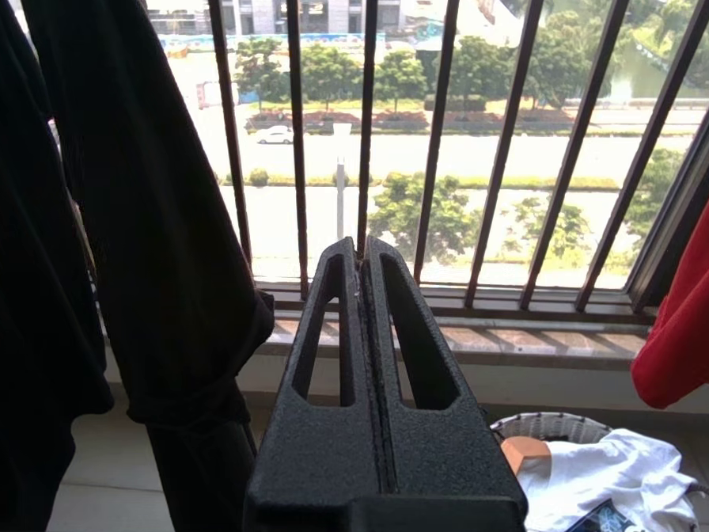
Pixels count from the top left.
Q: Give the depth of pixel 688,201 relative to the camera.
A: 109.3 cm
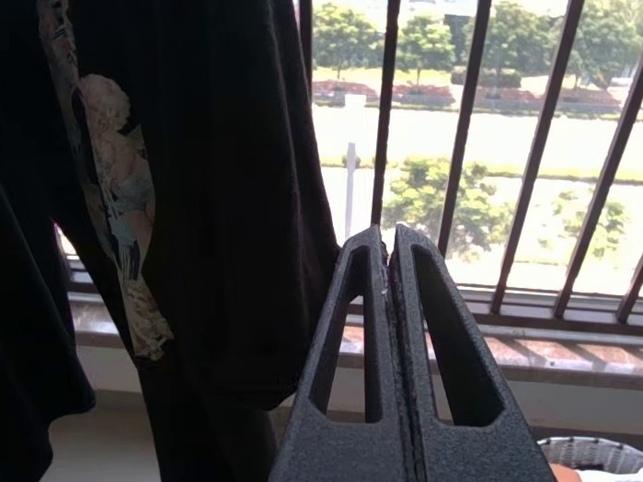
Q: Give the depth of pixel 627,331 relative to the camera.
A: 120.8 cm
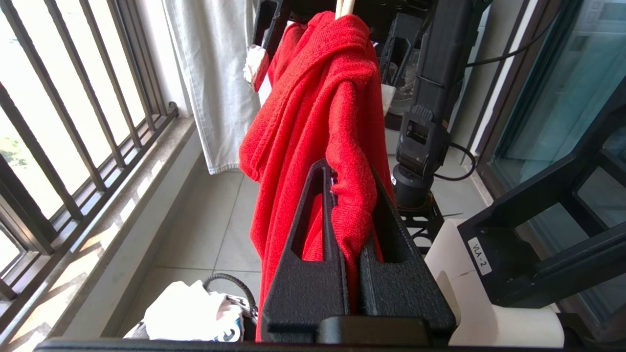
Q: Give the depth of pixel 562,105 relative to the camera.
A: 138.5 cm
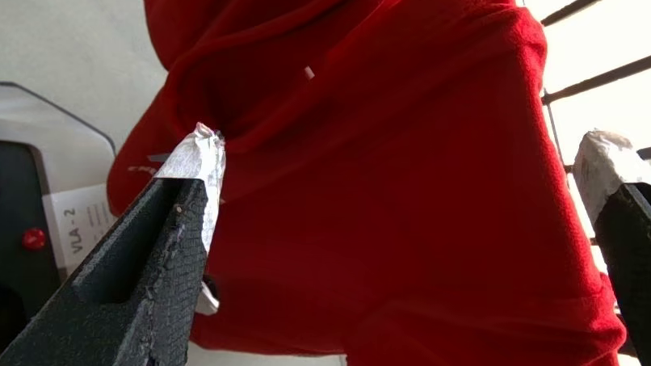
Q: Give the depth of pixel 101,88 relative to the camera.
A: 104.5 cm
